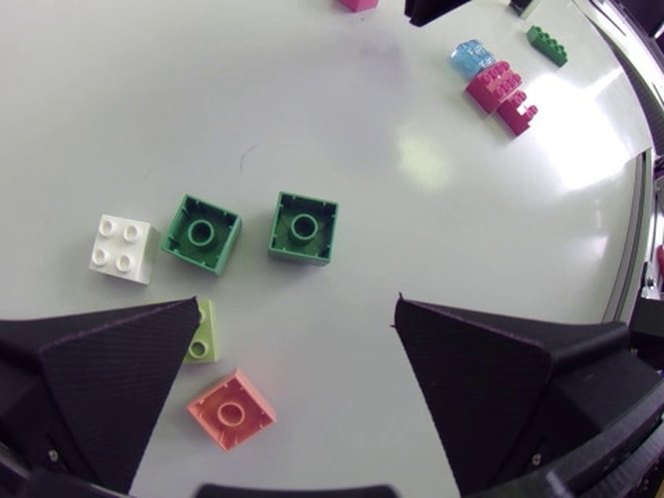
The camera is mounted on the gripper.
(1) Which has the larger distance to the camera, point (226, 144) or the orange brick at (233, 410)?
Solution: point (226, 144)
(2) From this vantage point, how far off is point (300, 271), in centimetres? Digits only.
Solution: 17.3
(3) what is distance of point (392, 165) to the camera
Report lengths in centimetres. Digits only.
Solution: 19.9
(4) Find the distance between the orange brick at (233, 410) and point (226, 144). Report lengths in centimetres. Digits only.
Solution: 15.2
